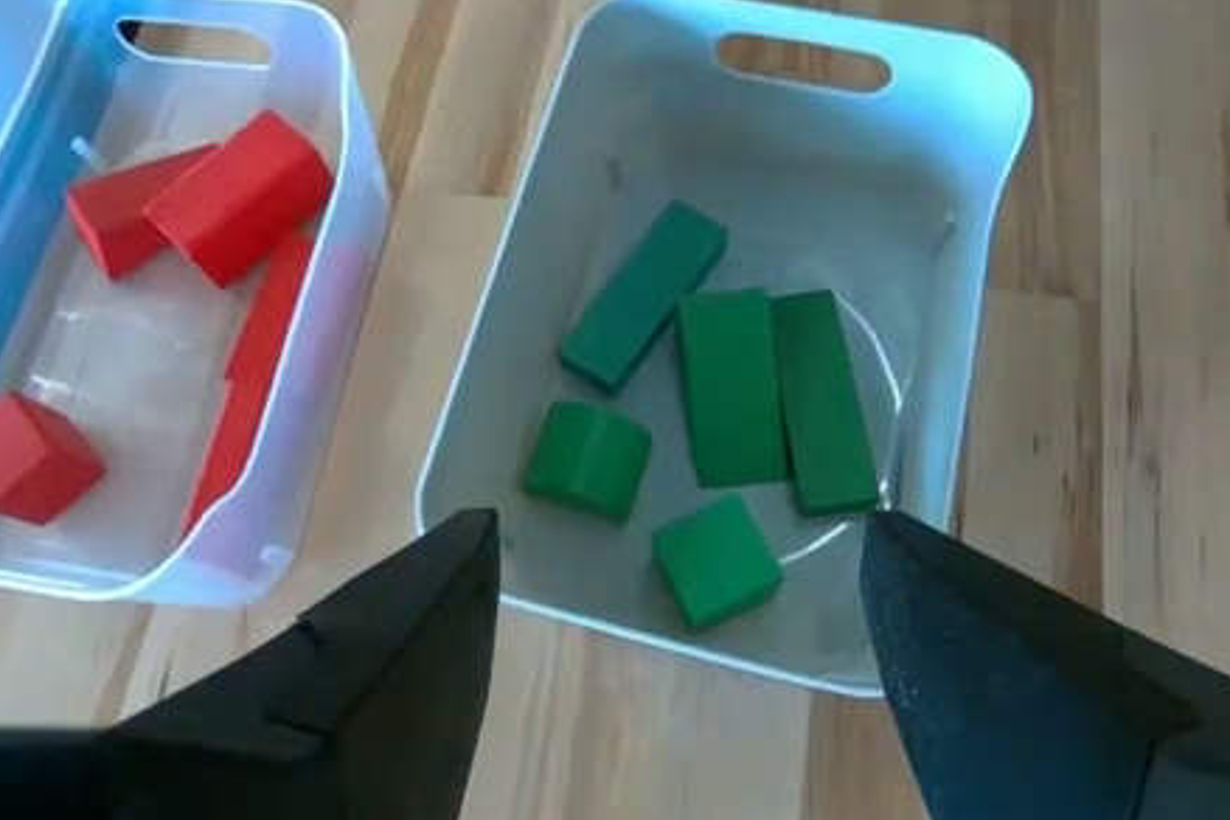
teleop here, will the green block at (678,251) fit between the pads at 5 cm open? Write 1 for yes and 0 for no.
1
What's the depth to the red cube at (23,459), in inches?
11.7 in
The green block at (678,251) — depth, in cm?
32.6 cm
